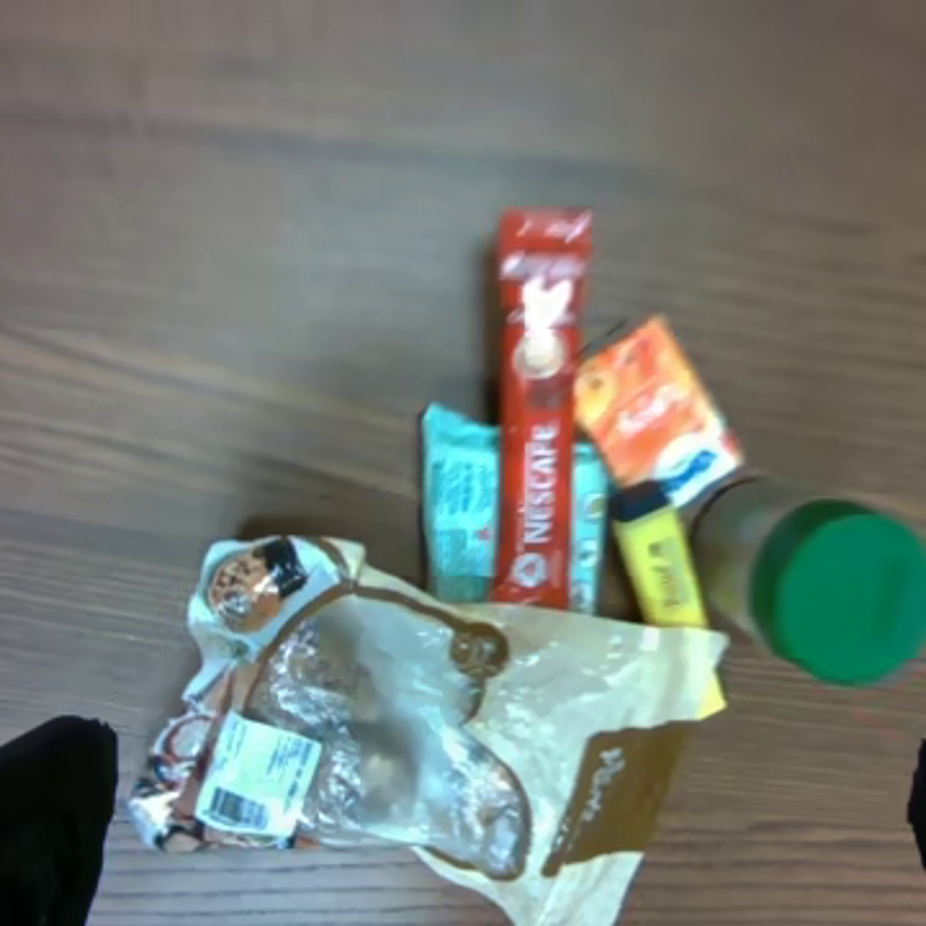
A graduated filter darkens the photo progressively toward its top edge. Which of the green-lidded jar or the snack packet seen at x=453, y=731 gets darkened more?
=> The green-lidded jar.
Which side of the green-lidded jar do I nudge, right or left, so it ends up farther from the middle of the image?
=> Left.
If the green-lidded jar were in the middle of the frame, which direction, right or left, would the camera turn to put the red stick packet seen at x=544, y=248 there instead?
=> Left.
